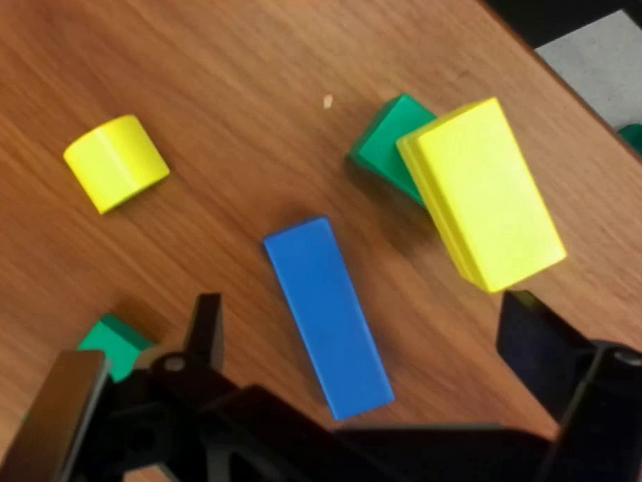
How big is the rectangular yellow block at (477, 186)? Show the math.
Actual span ~ 6.3 cm
Endpoints: (444, 117), (523, 278)
Apparent span = sqrt((523 - 444)**2 + (278 - 117)**2) = 179 px
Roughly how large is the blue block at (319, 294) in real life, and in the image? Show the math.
Actual span ~ 8.9 cm
Endpoints: (293, 226), (365, 411)
Apparent span = sqrt((365 - 293)**2 + (411 - 226)**2) = 199 px
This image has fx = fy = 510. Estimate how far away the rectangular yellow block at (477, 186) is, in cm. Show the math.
Depth = focal length * actual span / apparent span = 510 * 6.3 / 179 = 17.9 cm
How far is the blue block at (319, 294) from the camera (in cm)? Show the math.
Depth = focal length * actual span / apparent span = 510 * 8.9 / 199 = 22.8 cm
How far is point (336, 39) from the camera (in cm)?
22.9
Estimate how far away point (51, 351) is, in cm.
25.0
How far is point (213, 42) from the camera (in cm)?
23.1
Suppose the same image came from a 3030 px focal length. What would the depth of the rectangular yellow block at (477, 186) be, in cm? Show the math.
Depth = focal length * actual span / apparent span = 3030 * 6.3 / 179 = 106.6 cm
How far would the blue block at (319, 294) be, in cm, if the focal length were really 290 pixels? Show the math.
Depth = focal length * actual span / apparent span = 290 * 8.9 / 199 = 13.0 cm
